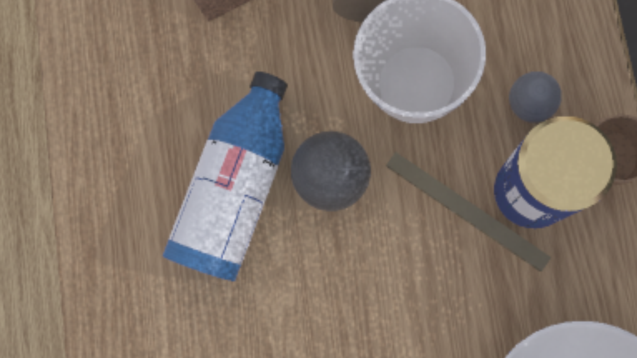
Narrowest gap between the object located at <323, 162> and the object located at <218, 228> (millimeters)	12
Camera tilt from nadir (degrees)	12
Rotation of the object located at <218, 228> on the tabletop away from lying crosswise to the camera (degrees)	70
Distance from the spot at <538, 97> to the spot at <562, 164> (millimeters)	108
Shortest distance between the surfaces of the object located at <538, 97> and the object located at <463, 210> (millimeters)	83
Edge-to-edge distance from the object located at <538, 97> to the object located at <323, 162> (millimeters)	129
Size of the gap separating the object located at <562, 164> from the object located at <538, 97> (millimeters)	22
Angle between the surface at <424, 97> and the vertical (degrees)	90
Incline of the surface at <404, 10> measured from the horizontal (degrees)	80
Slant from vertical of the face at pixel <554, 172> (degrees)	90
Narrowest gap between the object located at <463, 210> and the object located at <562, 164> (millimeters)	7
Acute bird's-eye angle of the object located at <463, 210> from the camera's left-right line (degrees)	36
